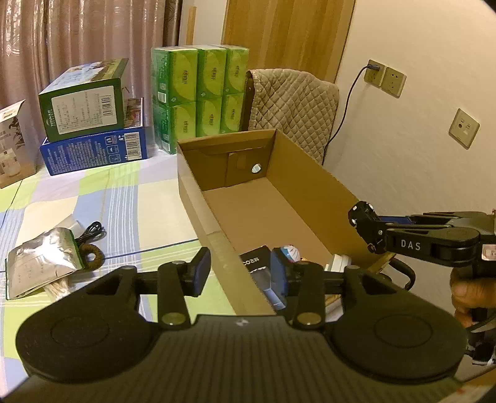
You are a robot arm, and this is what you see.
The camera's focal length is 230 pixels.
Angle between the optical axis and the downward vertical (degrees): 47
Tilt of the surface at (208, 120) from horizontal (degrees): 88
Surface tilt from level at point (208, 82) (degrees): 88
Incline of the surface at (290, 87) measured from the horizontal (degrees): 76
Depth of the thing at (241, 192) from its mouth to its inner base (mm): 128
